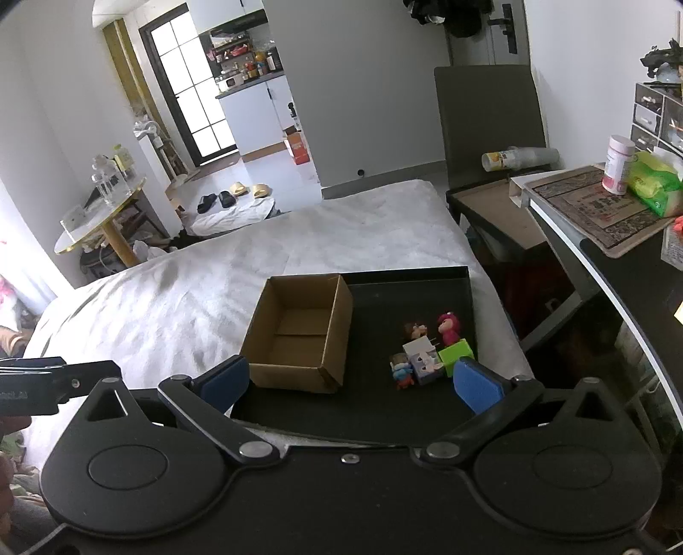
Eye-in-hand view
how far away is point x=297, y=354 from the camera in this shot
approx. 56.0 centimeters
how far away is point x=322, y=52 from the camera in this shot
approx. 131.0 centimeters
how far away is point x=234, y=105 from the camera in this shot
approx. 233.8 centimeters
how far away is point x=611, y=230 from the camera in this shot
approx. 30.8 centimeters
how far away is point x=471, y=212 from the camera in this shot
approx. 74.2 centimeters
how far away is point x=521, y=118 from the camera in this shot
approx. 84.0 centimeters
